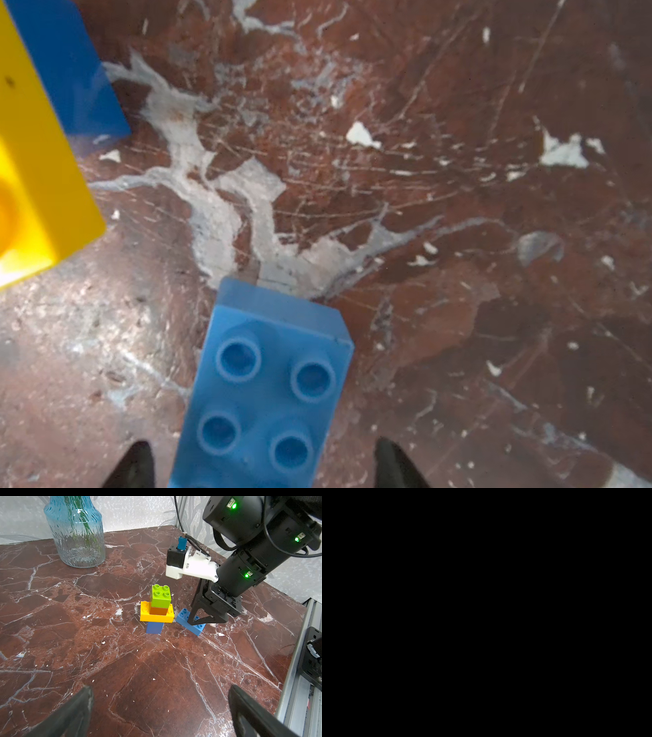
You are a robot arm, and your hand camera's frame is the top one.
- up or down in the picture so the gripper points at the long blue brick at 273,370
- Up.
- What depth does the camera see the long blue brick at 273,370 at? Answer in cm. Write numbers in words.
- Ten centimetres.
